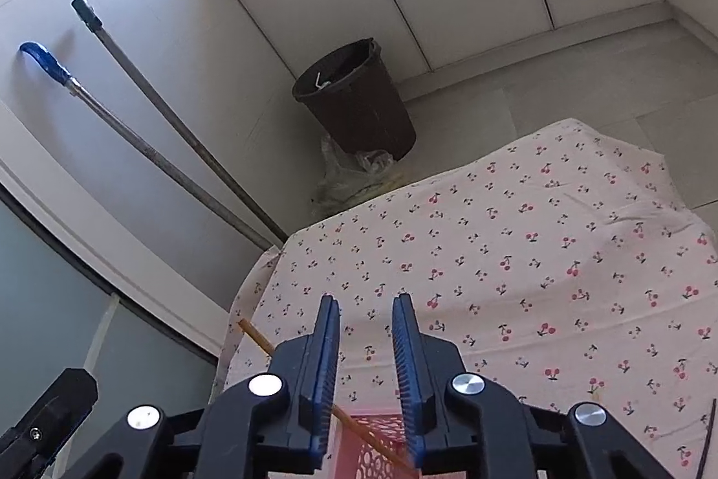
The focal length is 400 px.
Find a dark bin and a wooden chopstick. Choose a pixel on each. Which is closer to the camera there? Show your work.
Dark bin: pixel (358, 106), depth: about 94.8 cm
Wooden chopstick: pixel (250, 331), depth: about 27.7 cm
Compare the depths: 27.7 < 94.8
Answer: wooden chopstick
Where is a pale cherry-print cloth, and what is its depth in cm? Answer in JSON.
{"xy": [559, 258], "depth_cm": 36.7}
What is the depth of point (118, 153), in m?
0.571
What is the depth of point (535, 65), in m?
1.064
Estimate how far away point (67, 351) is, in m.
0.344
